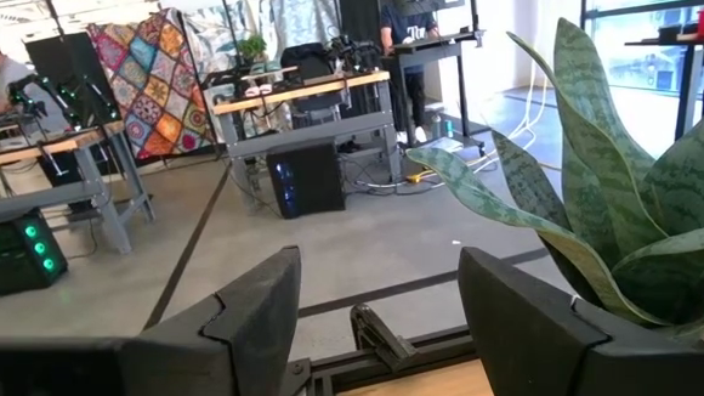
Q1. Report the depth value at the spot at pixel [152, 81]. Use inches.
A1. The depth is 190 inches.

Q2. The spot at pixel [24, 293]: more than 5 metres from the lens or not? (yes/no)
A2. no

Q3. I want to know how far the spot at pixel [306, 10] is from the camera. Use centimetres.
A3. The depth is 375 centimetres.

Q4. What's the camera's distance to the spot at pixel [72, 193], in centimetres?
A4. It's 269 centimetres away.

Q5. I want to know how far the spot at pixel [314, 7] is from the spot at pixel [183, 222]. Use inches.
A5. Approximately 92 inches.

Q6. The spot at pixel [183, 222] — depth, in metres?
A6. 3.31 metres from the camera.

